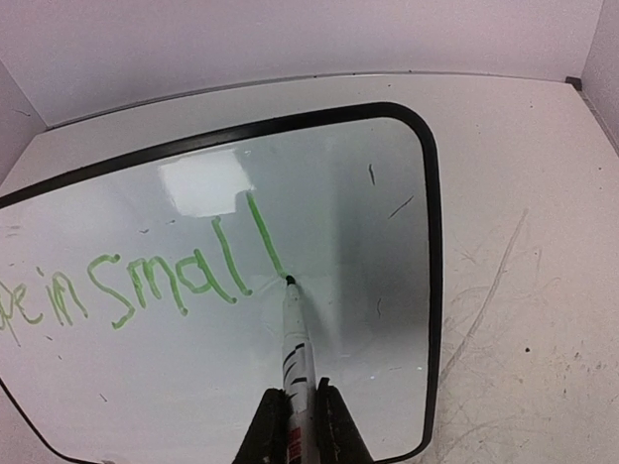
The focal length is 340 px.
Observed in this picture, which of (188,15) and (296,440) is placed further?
(188,15)

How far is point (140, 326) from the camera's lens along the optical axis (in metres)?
0.14

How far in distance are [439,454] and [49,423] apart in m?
0.29

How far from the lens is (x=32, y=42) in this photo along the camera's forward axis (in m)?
0.46

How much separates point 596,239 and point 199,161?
1.191 ft

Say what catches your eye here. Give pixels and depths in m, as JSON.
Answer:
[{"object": "marker", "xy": [294, 339], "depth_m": 0.111}, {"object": "whiteboard", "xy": [376, 220], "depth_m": 0.129}]

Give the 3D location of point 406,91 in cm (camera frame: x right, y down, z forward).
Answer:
(13.4, -19.2, 43.0)

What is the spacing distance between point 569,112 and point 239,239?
1.622 feet

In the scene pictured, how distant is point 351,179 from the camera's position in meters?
0.12

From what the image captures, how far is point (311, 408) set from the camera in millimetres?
83

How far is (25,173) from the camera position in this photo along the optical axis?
1.734 feet

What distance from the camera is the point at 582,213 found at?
281 millimetres

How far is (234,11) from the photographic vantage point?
43.6 cm

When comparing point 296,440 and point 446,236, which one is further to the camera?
point 446,236

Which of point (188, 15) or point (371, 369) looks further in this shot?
point (188, 15)

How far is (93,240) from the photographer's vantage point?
129 mm

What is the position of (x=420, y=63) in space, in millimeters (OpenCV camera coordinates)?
(176, -265, 478)

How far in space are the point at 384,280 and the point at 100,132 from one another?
604mm
